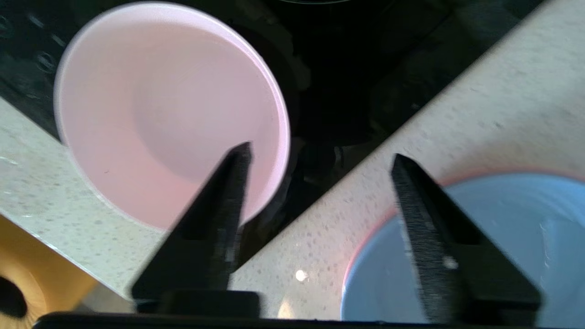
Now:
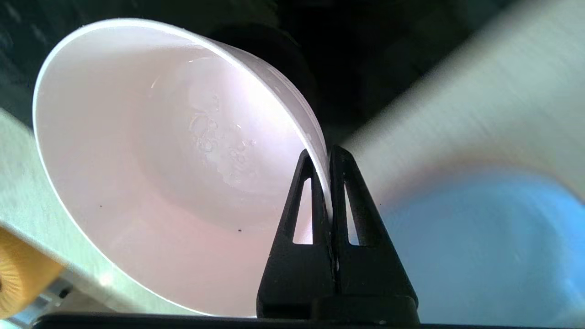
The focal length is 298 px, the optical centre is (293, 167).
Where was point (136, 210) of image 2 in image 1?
[163, 212]
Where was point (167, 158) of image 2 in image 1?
[191, 162]
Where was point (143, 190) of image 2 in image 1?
[169, 193]
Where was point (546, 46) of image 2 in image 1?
[555, 38]
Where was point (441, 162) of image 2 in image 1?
[458, 159]
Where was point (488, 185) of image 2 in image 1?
[508, 180]
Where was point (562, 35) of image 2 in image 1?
[570, 27]
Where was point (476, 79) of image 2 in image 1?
[486, 74]
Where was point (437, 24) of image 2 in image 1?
[443, 24]
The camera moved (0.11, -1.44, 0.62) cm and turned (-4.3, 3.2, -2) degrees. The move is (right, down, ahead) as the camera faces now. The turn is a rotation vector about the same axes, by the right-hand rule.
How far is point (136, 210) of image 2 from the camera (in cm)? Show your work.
Match in image 1: (163, 212)
Lens distortion: small
With the camera's turn undone = (163, 212) rotated by (4.3, -3.2, 2) degrees = (143, 185)
Parallax in y = 185 − 210 = -25 px
Pixels from centre = 185 − 167 = 18 px
Depth = (focal length × move down − pixels from centre × move ahead) ÷ parallax = (298 × (-1.44) − 18 × 0.62) ÷ (-25) = (-429.12 − 11.16) ÷ (-25) = -440.28 ÷ (-25) = 17.6 cm
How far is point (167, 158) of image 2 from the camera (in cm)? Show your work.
Match in image 1: (191, 162)
Lens distortion: small
With the camera's turn undone = (191, 162) rotated by (4.3, -3.2, 2) degrees = (172, 135)
Parallax in y = 135 − 158 = -23 px
Pixels from centre = 135 − 167 = -32 px
Depth = (focal length × move down − pixels from centre × move ahead) ÷ parallax = (298 × (-1.44) − (-32) × 0.62) ÷ (-23) = (-429.12 − (-19.84)) ÷ (-23) = -409.28 ÷ (-23) = 17.8 cm
